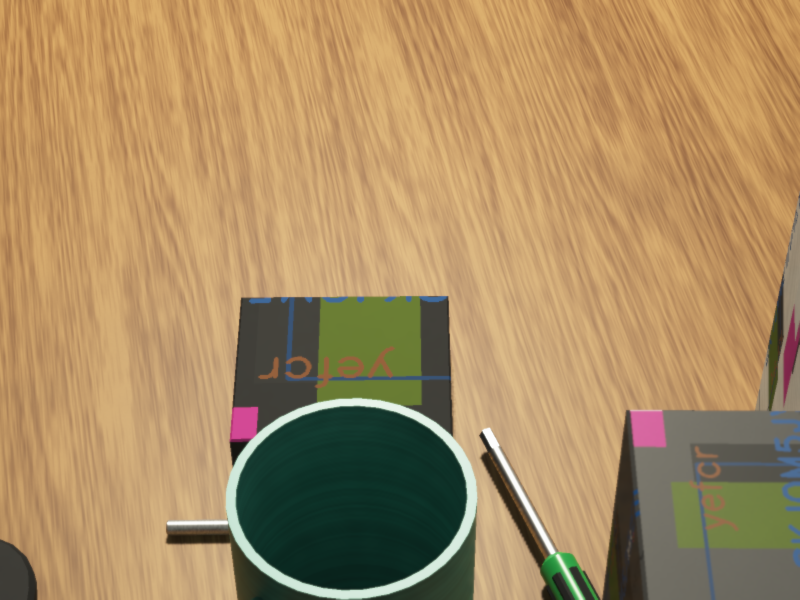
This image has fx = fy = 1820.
1. Find the distance between the spot at (596, 379) and the camera.
around 73.7 cm
2. Camera distance of the spot at (549, 565)?
around 65.9 cm
3. Measure how far the spot at (596, 379) and the spot at (549, 565) are from each other.
around 10.5 cm
4. The spot at (479, 414) vs the spot at (773, 453): is the first one nearer the camera?
no
5. what is distance of the spot at (739, 84) to the camera
around 86.5 cm
